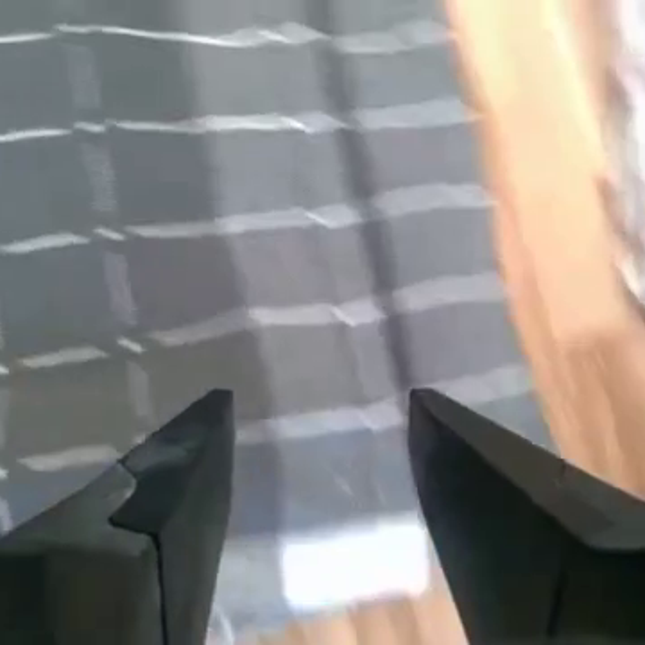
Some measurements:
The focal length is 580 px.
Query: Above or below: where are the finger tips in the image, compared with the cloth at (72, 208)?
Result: below
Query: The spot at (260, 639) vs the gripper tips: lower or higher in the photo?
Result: lower
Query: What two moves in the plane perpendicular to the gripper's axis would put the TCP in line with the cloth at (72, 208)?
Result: left 6.7 cm, then up 2.9 cm
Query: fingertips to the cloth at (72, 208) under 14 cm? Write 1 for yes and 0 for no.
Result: 1
